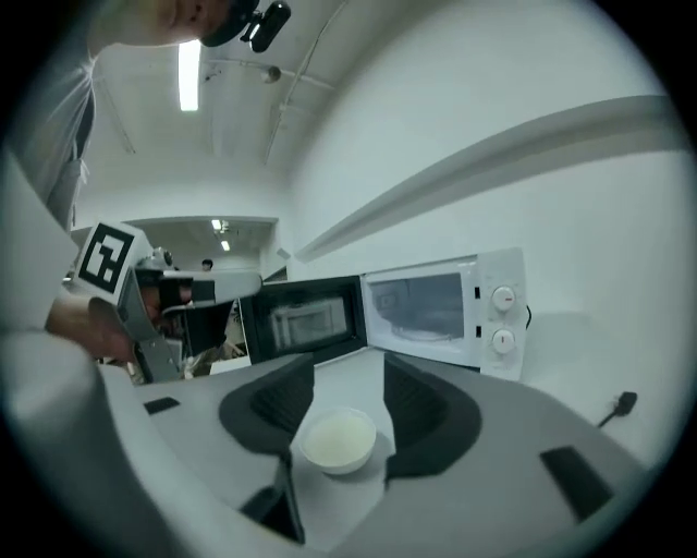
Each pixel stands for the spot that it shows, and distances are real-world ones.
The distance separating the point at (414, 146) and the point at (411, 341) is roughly 0.869 m.
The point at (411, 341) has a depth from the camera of 0.413 m.
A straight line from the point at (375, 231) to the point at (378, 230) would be 0.033 m long.
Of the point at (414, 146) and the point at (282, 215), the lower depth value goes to the point at (414, 146).
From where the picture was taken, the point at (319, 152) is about 1.427 m away.
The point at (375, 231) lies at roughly 1.143 m from the camera.
